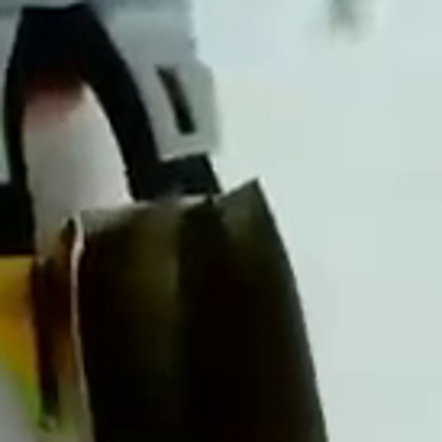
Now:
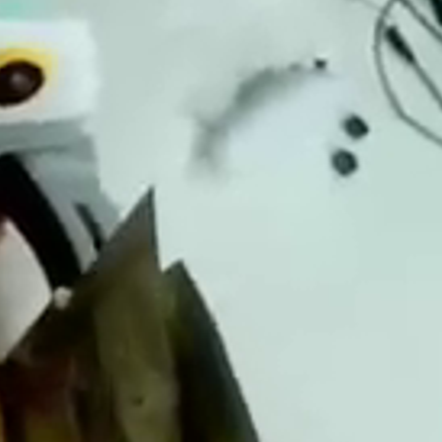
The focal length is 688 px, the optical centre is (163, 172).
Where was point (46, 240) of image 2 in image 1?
[122, 109]
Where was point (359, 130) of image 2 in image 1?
out of view
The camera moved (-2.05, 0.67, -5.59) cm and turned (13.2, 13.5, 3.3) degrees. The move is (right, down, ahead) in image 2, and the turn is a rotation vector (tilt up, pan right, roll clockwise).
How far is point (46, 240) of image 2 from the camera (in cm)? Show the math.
In image 1: (122, 109)
Lens distortion: small
Without the rotation = (122, 109) rotated by (-13.2, -13.5, -3.3) degrees = (-47, 277)
Parallax in x = -47 - 46 = -93 px
Pixels from centre = -47 - 163 = -210 px
Depth = (focal length · move right - pixels from centre · move ahead) / parallax = (688 · (-2.05) - (-210) · (-5.59)) / (-93) = (-1410.4 - 1173.9) / (-93) = -2584.3 / (-93) = 27.8 cm
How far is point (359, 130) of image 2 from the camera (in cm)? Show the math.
In image 1: out of view, so can't triangulate
Estimated depth ≈ 54.1 cm
